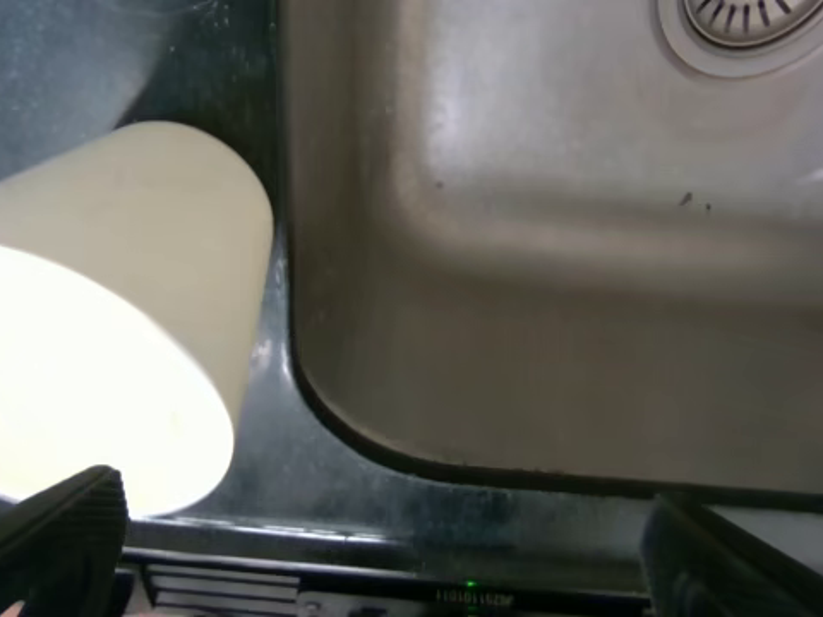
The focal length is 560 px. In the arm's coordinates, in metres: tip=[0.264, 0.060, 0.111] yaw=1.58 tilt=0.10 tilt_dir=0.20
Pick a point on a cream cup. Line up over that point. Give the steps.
Cream cup: pixel (60, 343)
Going straight down, the gripper lands at: (407, 57)
Gap right in the picture ≈ -0.061 m
Gap up in the picture ≈ 0.018 m (measured parallel to the ground, though from here the point appears below the landing spot)
Picture right, in the arm's axes = (cos(yaw), sin(yaw)) = (cos(1.58), sin(1.58)) = (-0.009, 1.000)
Picture up, in the arm's axes = (-sin(yaw), cos(yaw)) = (-1.000, -0.009)
Move = gap right * picture right + gap up * picture up = -0.061 * (-0.009, 1.000) + 0.018 * (-1.000, -0.009) = (-0.017, -0.061) m
Goal = tip + move = (0.264, 0.060) + (-0.017, -0.061) = (0.247, -0.001) m
Distance to move = sqrt((-0.017)^2 + (-0.061)^2) = 0.063 m
Lined up to begin with (within 0.02 m)? 0.063 >= 0.02, so no
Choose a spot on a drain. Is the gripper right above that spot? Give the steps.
Drain: pixel (763, 26)
Going straight down, the gripper lands at: (407, 57)
Gap right in the picture ≈ 0.186 m
Gap up in the picture ≈ 0.006 m
Picture right, in the arm's axes = (cos(yaw), sin(yaw)) = (cos(1.58), sin(1.58)) = (-0.009, 1.000)
Picture up, in the arm's axes = (-sin(yaw), cos(yaw)) = (-1.000, -0.009)
Move = gap right * picture right + gap up * picture up = 0.186 * (-0.009, 1.000) + 0.006 * (-1.000, -0.009) = (-0.008, 0.186) m
Goal = tip + move = (0.264, 0.060) + (-0.008, 0.186) = (0.256, 0.246) m
Distance to move = sqrt((-0.008)^2 + 0.186^2) = 0.186 m
Lined up (within 0.02 m)? 0.186 >= 0.02, so no
